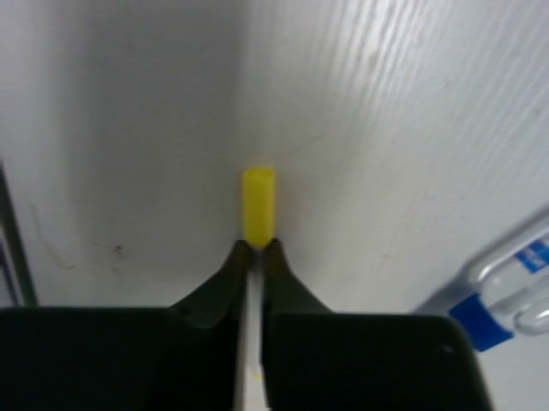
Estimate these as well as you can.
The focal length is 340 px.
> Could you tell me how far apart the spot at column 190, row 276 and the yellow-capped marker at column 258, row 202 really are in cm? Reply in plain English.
5.7 cm or so.
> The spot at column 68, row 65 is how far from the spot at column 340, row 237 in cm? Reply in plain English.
That's roughly 12.0 cm.
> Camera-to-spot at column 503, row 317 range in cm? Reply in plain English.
Roughly 14.3 cm.
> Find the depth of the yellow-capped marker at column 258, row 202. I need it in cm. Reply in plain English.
13.0 cm.
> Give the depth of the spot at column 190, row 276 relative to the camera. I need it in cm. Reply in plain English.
Approximately 15.9 cm.
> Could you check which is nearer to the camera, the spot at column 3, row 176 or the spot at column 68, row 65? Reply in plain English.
The spot at column 68, row 65.
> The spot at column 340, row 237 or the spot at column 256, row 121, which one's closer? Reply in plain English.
The spot at column 256, row 121, it seems.
